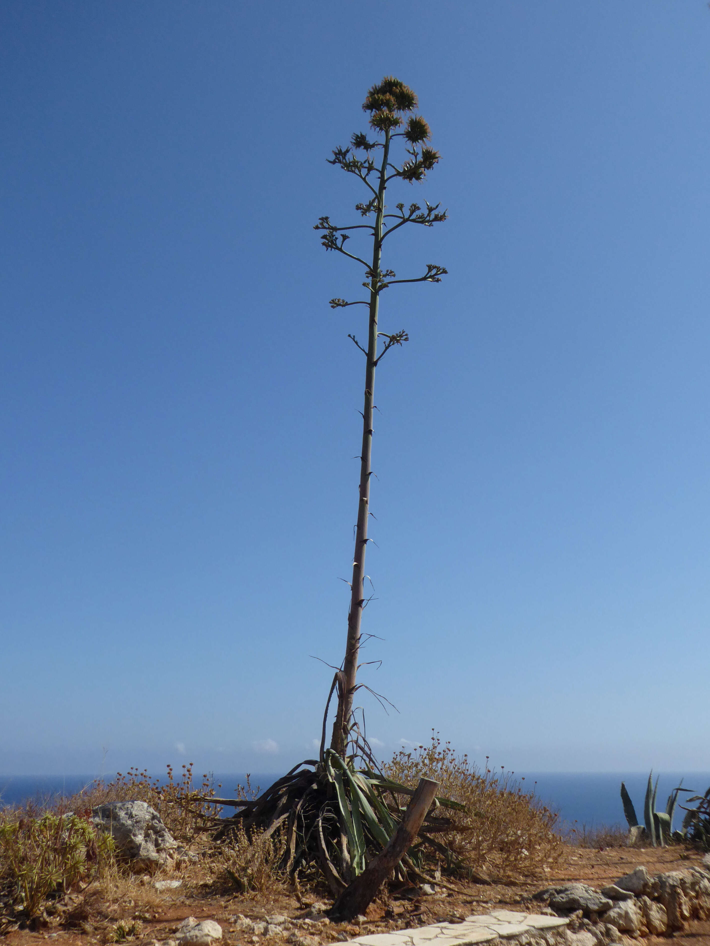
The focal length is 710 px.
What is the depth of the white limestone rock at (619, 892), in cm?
571.1
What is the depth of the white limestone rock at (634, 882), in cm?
593.4
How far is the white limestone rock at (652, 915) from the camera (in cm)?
572.7
